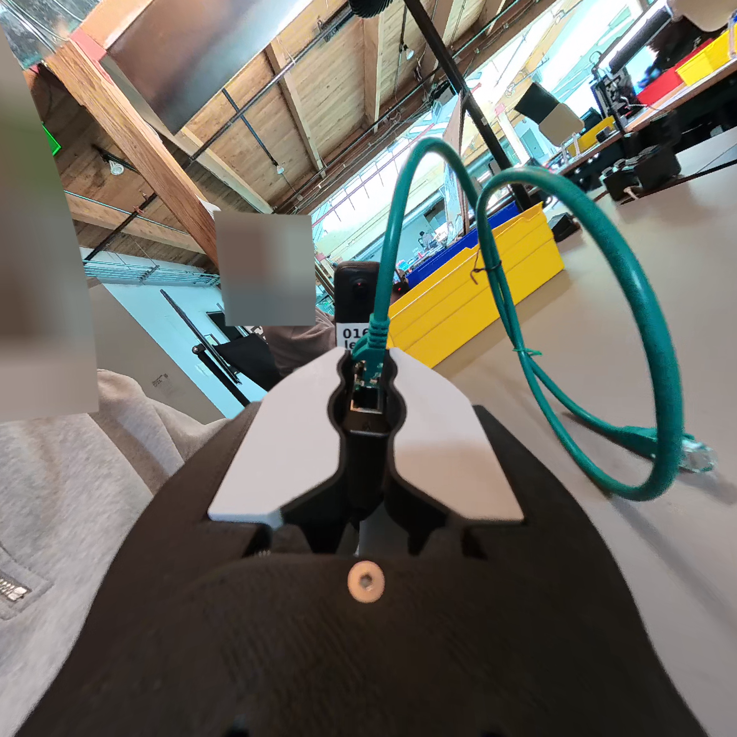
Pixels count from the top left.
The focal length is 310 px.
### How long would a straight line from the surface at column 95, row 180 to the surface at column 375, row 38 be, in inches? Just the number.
137.9

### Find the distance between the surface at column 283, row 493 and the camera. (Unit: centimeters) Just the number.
6.8

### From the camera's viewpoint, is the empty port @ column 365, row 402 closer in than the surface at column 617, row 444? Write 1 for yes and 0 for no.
1

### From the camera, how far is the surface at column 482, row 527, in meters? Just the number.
0.063

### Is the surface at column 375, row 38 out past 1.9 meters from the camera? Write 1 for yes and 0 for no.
1

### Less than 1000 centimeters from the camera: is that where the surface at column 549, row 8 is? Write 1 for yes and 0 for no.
1

